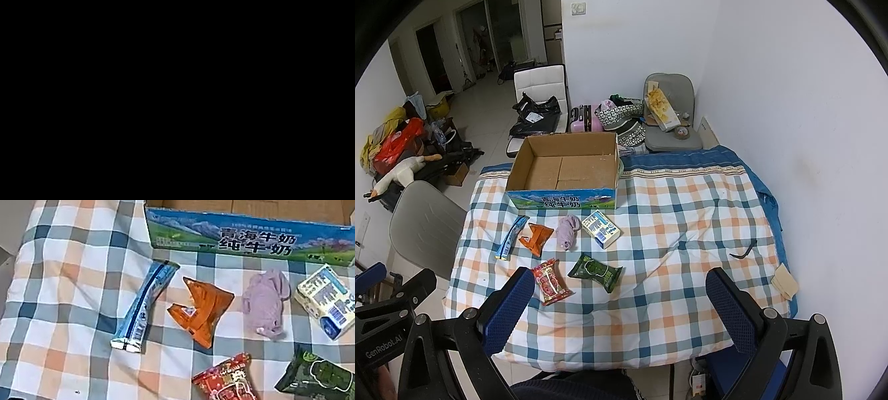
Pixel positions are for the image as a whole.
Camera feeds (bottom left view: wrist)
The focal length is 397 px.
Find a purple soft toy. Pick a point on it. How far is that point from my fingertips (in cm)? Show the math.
Where the fingertips would meet: at (197, 387), depth ~ 13.1 cm
Purple soft toy: at (265, 302), depth ~ 57.3 cm
Ahead = object depth - fingertip depth = 57.3 - 13.1 = 44.2 cm
Right of the fingertips ~ 9.9 cm
Down from the fingertips ~ -0.8 cm
Total distance = sqrt(ahead**2 + right**2 + down**2) = sqrt(44.2**2 + 9.9**2 + (-0.8)**2) = 45.3 cm
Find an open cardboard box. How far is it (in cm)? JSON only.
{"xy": [256, 237], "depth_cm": 59.5}
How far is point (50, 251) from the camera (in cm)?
64.2
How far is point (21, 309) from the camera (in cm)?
60.4
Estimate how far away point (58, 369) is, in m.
0.546
